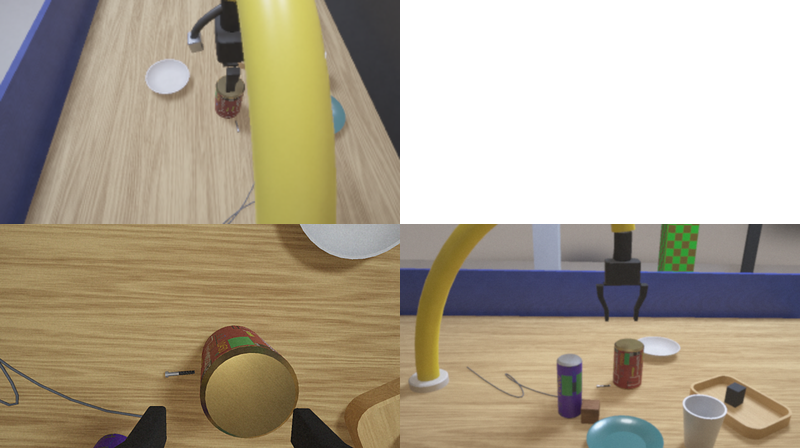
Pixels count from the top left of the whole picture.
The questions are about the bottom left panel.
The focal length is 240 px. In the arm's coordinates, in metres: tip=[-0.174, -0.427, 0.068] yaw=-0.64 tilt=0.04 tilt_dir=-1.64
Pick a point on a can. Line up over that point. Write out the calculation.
Can: pixel (245, 384)
Spot straight below the gripper: (221, 381)
Offset right in the image ≈ 0.018 m
Offset up in the image ≈ 0.000 m
Image right, in the arm's axes = (cos(yaw), sin(yaw)) = (cos(-0.64), sin(-0.64)) = (0.802, -0.597)
Image up, in the arm's axes = (-sin(yaw), cos(yaw)) = (0.597, 0.802)
Move = offset right × image right + offset up × image up = 0.018 × (0.802, -0.597) + 0.000 × (0.597, 0.802) = (0.014, -0.011) m
Goal = tip + move = (-0.174, -0.427) + (0.014, -0.011) = (-0.160, -0.438) m
Length of the move = √(0.014² + (-0.011)²) = 0.018 m
Lined up to begin with (within 0.02 m)? 0.018 < 0.02, so yes
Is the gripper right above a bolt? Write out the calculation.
Bolt: pixel (178, 373)
Spot straight below the gripper: (221, 381)
Offset right in the image ≈ -0.042 m
Offset up in the image ≈ -0.030 m, after correcting for the viewing angle (in raw pixels, the point is above the landing spot)
Image right, in the arm's axes = (cos(yaw), sin(yaw)) = (cos(-0.64), sin(-0.64)) = (0.802, -0.597)
Image up, in the arm's axes = (-sin(yaw), cos(yaw)) = (0.597, 0.802)
Move = offset right × image right + offset up × image up = -0.042 × (0.802, -0.597) + (-0.030) × (0.597, 0.802) = (-0.052, 0.001) m
Goal = tip + move = (-0.174, -0.427) + (-0.052, 0.001) = (-0.226, -0.426) m
Length of the move = √((-0.052)² + 0.001²) = 0.052 m
Lined up (within 0.02 m)? 0.052 ≥ 0.02, so no
